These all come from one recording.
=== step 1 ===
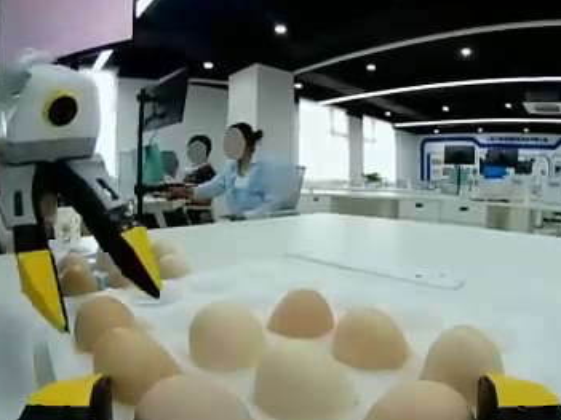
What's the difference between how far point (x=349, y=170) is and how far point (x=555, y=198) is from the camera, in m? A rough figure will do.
The depth of point (x=349, y=170) exceeds that of point (x=555, y=198) by 4.0 meters.
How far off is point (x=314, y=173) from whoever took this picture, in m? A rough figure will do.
The depth of point (x=314, y=173) is 6.1 meters.
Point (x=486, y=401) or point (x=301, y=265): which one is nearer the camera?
Comparing point (x=486, y=401) and point (x=301, y=265), the smaller distance from the camera belongs to point (x=486, y=401).
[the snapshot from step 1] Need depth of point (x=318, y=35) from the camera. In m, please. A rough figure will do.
From the lens, point (x=318, y=35) is about 3.9 meters away.
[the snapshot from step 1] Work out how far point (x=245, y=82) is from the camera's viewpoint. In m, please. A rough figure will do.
The camera sees point (x=245, y=82) at a depth of 4.6 meters.
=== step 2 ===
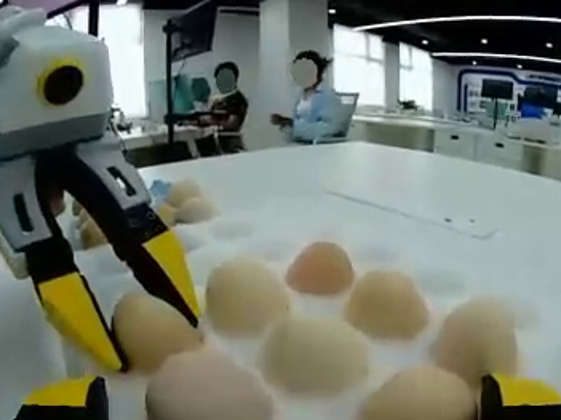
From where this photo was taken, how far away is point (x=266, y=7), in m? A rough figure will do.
Along the camera's viewing axis, point (x=266, y=7) is 4.2 meters out.
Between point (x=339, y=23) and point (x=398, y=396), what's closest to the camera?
Between point (x=398, y=396) and point (x=339, y=23), the nearer to the camera turns out to be point (x=398, y=396).
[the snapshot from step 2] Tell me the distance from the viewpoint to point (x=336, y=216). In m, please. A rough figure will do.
Point (x=336, y=216) appears at a camera distance of 0.4 meters.
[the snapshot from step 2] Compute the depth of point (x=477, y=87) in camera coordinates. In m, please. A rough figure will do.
The distance between the lens and point (x=477, y=87) is 5.8 meters.
